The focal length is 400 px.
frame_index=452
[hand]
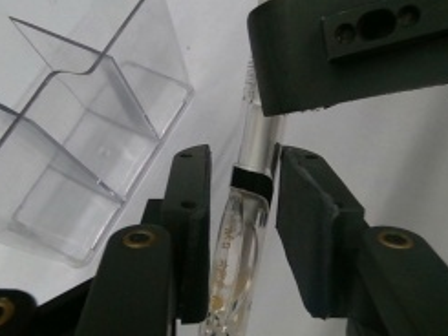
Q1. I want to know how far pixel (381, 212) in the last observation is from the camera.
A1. Roughly 0.207 meters from the viewpoint.

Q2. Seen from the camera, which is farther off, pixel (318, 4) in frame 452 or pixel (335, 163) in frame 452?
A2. That's pixel (335, 163) in frame 452.

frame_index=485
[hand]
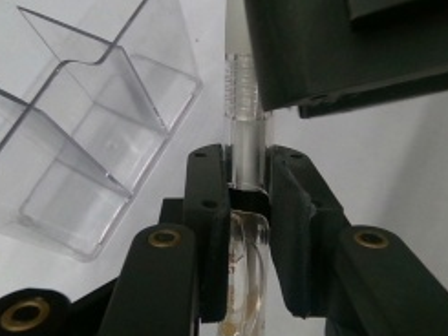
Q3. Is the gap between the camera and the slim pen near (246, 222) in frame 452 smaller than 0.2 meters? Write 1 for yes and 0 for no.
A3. 1

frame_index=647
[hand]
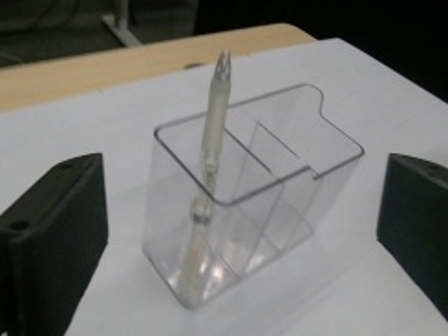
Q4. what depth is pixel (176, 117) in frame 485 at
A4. The camera is 0.233 meters from pixel (176, 117) in frame 485.

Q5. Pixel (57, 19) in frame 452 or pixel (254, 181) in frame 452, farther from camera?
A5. pixel (57, 19) in frame 452

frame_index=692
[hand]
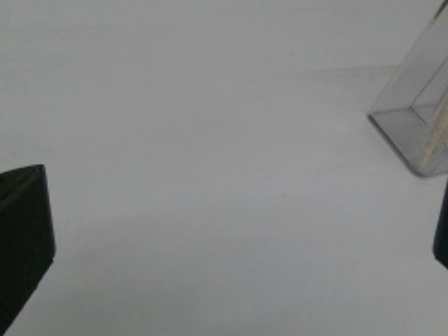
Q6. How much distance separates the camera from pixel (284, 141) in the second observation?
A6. Maybe 0.224 meters.

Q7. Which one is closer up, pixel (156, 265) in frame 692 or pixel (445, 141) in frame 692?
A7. Going with pixel (156, 265) in frame 692.

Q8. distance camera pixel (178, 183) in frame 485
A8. Maybe 0.222 meters.

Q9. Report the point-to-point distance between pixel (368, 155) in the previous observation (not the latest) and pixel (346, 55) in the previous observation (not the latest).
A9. Roughly 0.222 meters in a straight line.

